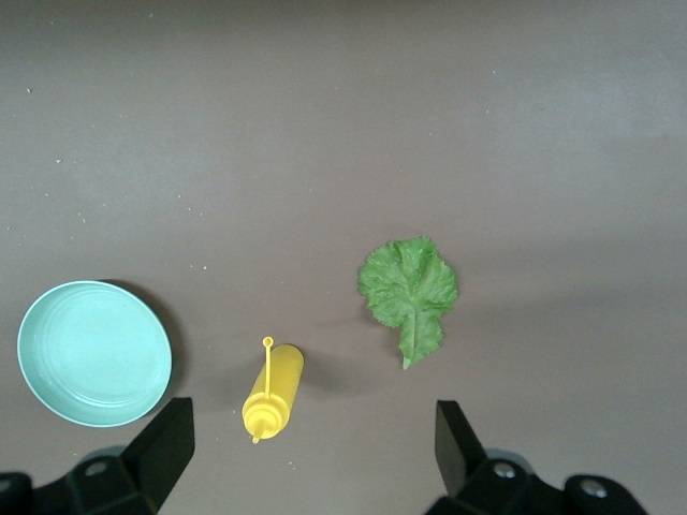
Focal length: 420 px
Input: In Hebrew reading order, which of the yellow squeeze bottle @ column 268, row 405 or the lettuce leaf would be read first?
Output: the lettuce leaf
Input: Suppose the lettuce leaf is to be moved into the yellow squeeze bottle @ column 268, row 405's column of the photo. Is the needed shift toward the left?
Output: yes
